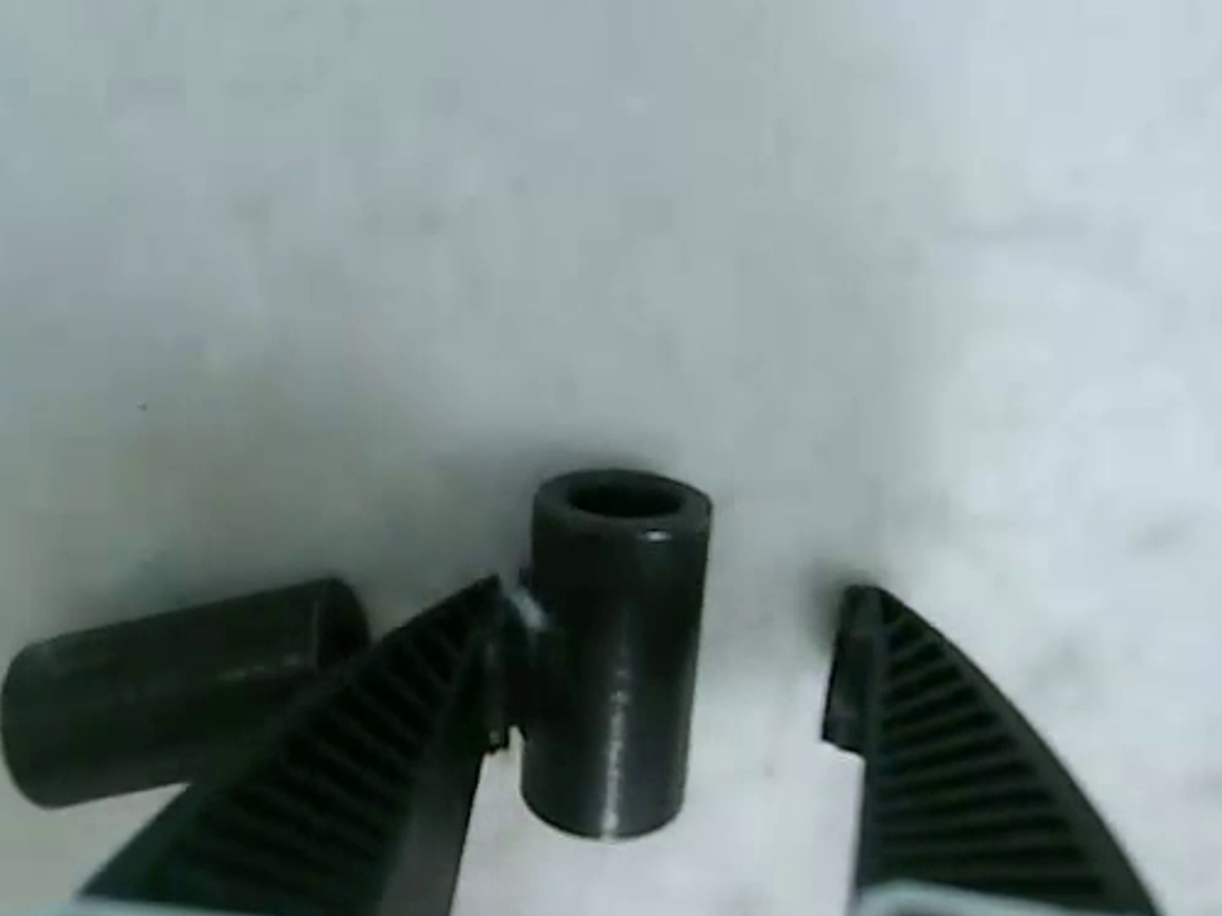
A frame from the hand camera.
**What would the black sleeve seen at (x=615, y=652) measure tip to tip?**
42 mm

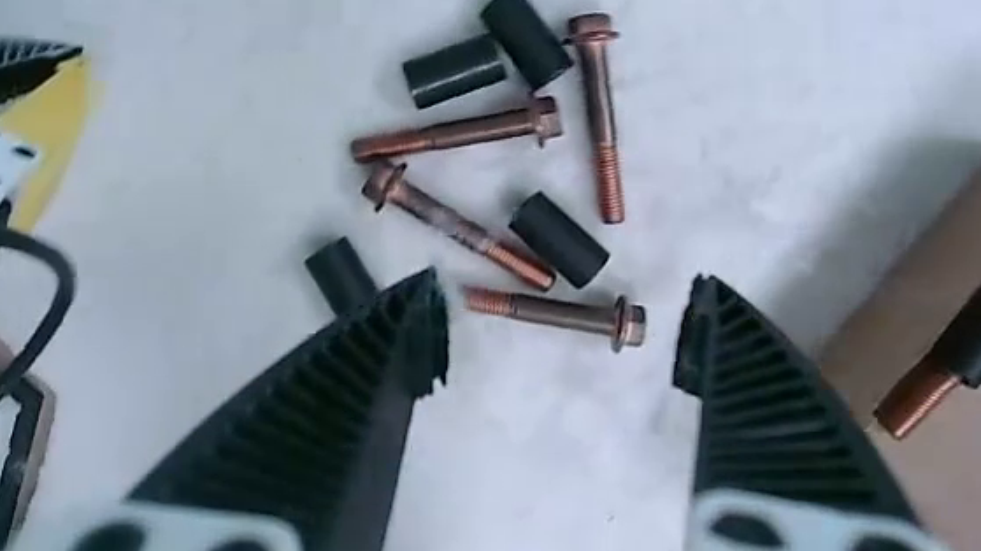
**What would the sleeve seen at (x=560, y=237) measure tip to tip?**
35 mm

